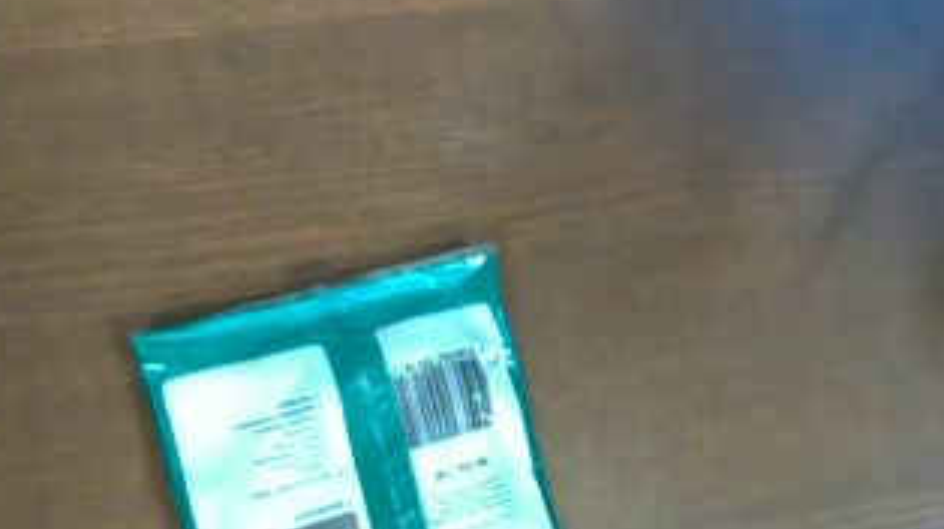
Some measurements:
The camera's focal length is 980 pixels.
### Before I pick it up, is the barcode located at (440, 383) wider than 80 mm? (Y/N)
N.

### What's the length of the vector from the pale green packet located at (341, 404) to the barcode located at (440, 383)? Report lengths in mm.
39 mm.

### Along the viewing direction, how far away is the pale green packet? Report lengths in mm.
361 mm.

